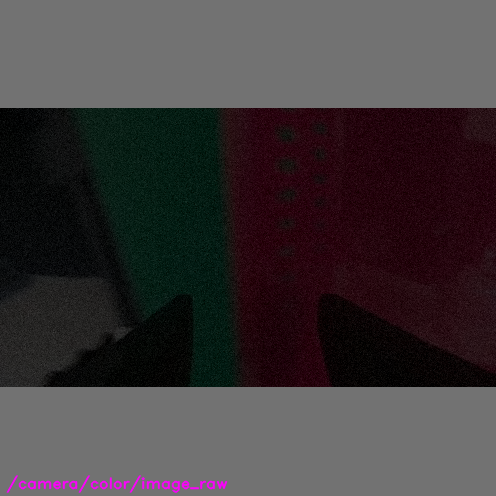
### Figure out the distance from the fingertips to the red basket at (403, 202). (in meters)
Something like 0.063 metres.

